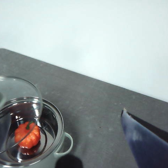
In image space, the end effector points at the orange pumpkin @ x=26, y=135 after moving down.
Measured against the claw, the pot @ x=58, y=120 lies left.
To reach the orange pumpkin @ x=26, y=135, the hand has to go left.
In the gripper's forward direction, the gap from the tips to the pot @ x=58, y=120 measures 29.9 centimetres.
